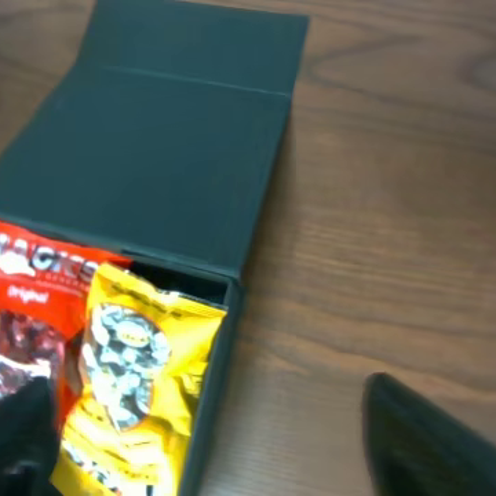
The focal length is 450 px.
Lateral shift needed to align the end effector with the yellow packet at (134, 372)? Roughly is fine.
left 4 cm
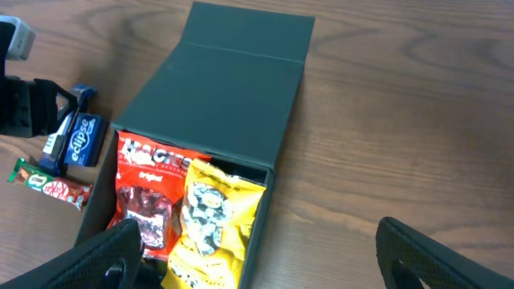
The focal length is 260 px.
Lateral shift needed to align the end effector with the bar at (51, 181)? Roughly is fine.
left 30 cm
